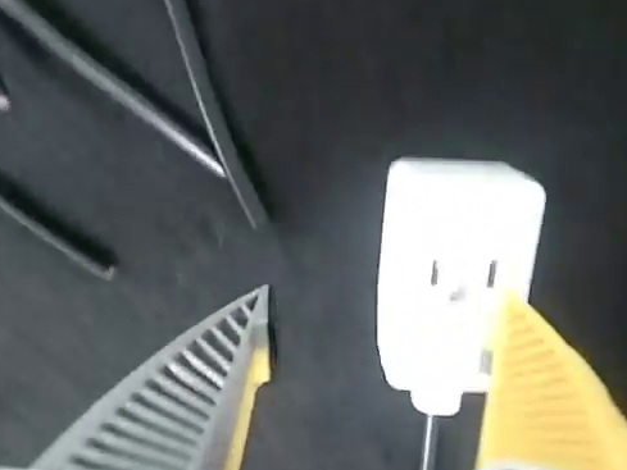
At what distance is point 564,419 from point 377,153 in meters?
0.068

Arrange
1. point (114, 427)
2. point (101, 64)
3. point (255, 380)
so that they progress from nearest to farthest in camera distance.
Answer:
point (114, 427), point (255, 380), point (101, 64)

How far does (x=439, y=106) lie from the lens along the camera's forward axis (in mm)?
128

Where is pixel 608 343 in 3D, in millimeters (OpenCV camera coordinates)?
(71, 26, 144)

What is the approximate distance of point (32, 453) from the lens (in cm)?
16.7

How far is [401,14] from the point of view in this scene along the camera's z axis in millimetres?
122

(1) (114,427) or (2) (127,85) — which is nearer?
(1) (114,427)

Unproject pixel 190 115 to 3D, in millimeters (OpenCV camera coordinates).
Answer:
(-28, -27, 132)

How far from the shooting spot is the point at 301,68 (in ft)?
0.417

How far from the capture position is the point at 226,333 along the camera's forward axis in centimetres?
10.8

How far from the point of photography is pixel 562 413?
8.8cm

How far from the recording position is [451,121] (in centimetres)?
12.9

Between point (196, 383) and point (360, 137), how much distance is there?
6.6 centimetres

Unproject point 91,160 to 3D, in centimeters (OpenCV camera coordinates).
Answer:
(-5.2, -1.8, 13.7)

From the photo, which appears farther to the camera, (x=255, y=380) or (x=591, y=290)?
(x=591, y=290)

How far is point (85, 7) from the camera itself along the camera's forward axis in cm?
12.5

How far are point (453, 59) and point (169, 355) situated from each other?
8.3cm

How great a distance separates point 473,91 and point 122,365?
0.365 feet

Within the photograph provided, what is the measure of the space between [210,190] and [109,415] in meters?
0.063

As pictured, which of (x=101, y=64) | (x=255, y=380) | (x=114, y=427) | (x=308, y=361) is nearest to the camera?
(x=114, y=427)

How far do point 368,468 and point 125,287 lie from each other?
0.081 metres

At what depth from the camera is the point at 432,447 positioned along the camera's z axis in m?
0.157

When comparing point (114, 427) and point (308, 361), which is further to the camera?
point (308, 361)
